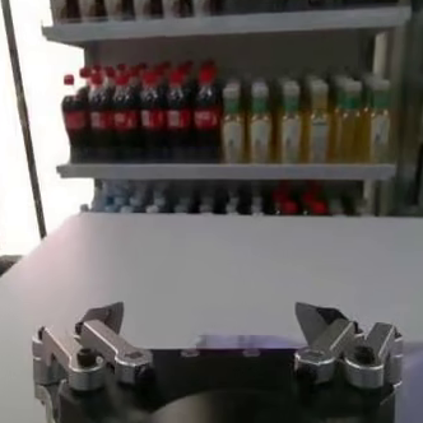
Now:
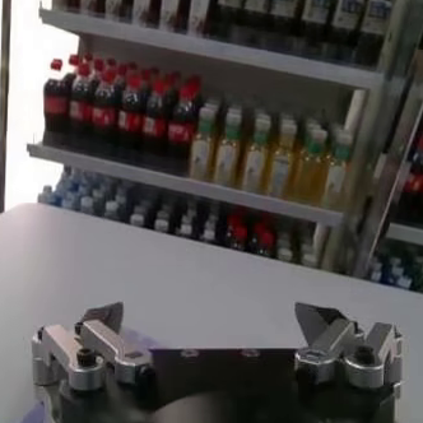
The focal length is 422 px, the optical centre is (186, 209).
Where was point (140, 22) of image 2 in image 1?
[144, 15]
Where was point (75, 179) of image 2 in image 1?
[109, 192]
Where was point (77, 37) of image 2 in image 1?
[82, 50]
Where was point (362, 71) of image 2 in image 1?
[384, 10]
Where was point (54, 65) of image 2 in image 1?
[66, 81]
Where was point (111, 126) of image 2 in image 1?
[135, 129]
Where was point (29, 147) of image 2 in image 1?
[59, 168]
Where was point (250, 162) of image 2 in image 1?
[285, 133]
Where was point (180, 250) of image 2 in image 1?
[250, 228]
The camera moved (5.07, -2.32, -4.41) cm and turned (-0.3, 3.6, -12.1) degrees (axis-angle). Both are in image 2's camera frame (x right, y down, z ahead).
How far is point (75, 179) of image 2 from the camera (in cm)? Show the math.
Match in image 1: (109, 192)
Lens distortion: small
Corrected for the turn = (109, 192) rotated by (0.3, -3.6, 12.1) degrees = (87, 171)
Parallax in x = 87 - 75 = 12 px
Pixels from centre = 87 - 186 = -99 px
Depth = (focal length * move right - pixels from centre * move ahead) / parallax = (422 * 5.07 - (-99) * (-4.41)) / 12 = (2139.54 - 436.59) / 12 = 1702.95 / 12 = 141.9 cm
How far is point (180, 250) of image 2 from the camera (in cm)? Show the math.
Match in image 1: (250, 228)
Lens distortion: small
Corrected for the turn = (250, 228) rotated by (0.3, -3.6, 12.1) degrees = (218, 236)
Parallax in x = 218 - 180 = 38 px
Pixels from centre = 218 - 186 = 32 px
Depth = (focal length * move right - pixels from centre * move ahead) / parallax = (422 * 5.07 - 32 * (-4.41)) / 38 = (2139.54 - (-141.12)) / 38 = 2280.66 / 38 = 60.0 cm
